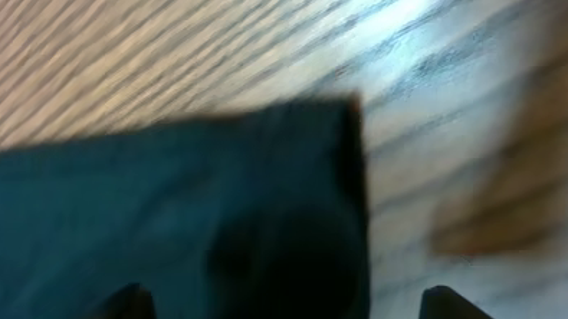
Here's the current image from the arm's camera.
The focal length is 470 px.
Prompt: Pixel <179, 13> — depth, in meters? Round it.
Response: The distance between the lens and pixel <179, 13> is 0.12 m.

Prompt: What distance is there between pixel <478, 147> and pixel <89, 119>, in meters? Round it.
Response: The segment joining pixel <478, 147> and pixel <89, 119> has a length of 0.11 m.

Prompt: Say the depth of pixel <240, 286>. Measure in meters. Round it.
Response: Along the camera's viewing axis, pixel <240, 286> is 0.13 m out.

